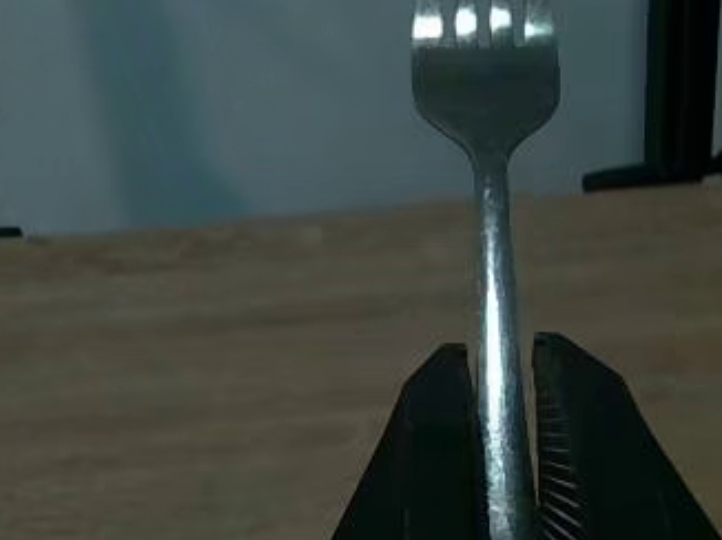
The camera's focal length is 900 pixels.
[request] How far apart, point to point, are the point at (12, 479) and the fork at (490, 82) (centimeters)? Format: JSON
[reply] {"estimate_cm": 31.3}
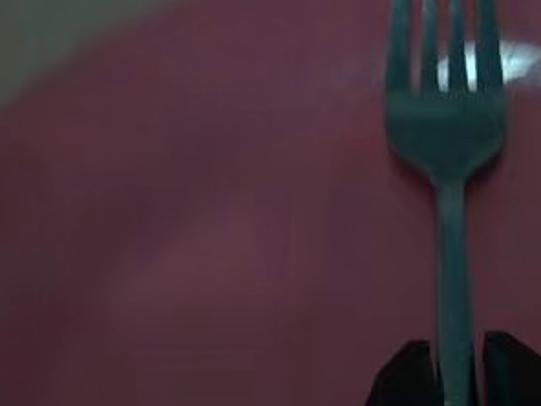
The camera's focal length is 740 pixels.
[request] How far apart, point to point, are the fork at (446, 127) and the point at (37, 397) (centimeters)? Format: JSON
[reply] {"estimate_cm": 8.0}
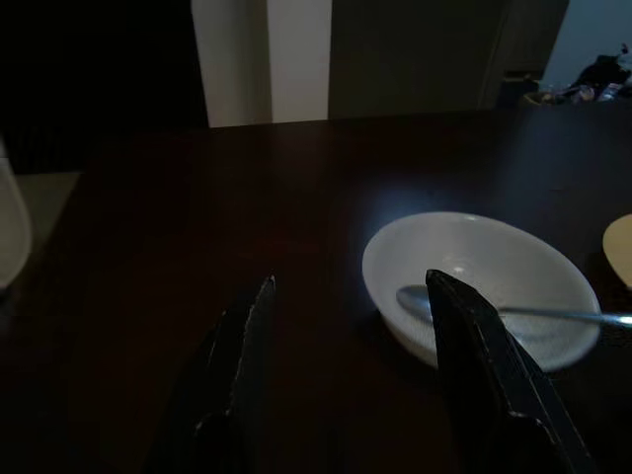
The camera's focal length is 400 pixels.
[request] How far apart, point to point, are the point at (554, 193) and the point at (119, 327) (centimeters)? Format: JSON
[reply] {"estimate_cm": 43.6}
